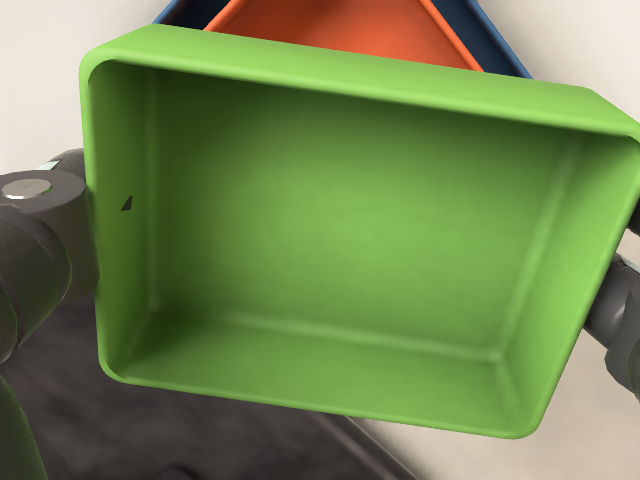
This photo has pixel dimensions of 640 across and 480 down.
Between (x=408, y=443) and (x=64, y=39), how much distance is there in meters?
0.340

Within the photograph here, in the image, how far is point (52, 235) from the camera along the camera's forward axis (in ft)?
0.384

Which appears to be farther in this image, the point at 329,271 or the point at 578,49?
the point at 578,49

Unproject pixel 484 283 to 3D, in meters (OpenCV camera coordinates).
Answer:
(0.049, 0.013, 0.171)

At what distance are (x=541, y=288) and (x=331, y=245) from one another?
60 millimetres

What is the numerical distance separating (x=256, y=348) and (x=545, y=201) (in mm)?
93

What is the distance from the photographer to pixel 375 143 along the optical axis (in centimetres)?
15.3

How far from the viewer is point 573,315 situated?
0.138 metres

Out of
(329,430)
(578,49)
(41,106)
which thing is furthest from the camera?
(329,430)

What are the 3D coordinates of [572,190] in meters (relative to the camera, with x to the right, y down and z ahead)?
(0.065, -0.013, 0.149)

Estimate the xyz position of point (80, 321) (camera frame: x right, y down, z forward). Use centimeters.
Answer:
(-14.4, 4.9, 34.4)

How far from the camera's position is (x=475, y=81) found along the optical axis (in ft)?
0.428

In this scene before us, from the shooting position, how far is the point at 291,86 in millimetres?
115

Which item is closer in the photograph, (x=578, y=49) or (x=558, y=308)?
(x=558, y=308)

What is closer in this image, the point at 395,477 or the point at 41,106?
the point at 41,106

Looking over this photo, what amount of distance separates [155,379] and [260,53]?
0.090 meters

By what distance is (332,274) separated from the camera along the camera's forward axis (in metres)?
0.173

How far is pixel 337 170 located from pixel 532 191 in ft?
0.175

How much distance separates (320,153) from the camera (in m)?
0.155

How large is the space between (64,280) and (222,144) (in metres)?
0.057

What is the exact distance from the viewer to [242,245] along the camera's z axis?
17.0 cm

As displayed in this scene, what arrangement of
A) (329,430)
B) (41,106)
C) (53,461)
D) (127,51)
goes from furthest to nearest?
(53,461) > (329,430) > (41,106) > (127,51)

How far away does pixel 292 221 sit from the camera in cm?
16.5
